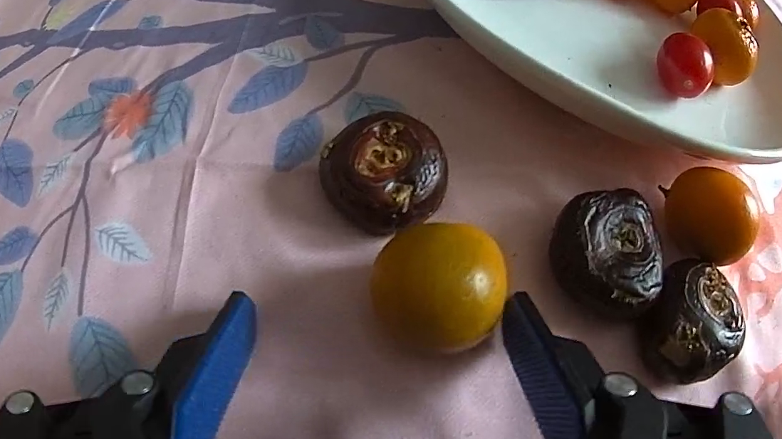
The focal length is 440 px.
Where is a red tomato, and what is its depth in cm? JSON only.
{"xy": [684, 54], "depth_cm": 15.2}
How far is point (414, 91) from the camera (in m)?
0.172
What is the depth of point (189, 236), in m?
0.136
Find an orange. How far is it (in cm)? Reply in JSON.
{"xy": [439, 279], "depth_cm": 10.2}
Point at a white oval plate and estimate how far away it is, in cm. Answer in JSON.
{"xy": [581, 48], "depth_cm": 18.2}
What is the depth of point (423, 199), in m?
0.131
